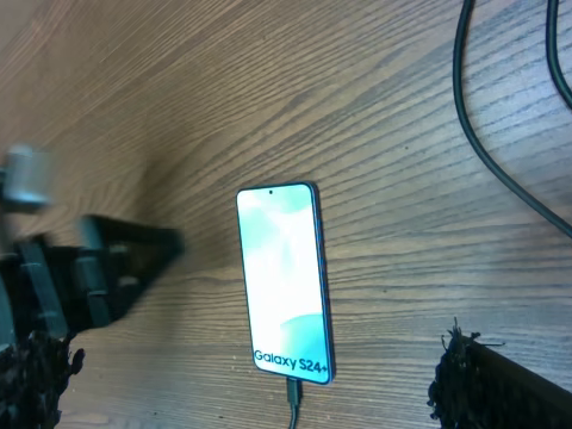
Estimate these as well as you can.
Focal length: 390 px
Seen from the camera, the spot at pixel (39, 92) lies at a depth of 19.6 inches.
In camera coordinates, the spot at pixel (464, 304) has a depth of 10.1 inches.
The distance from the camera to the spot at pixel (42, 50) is 19.0 inches.
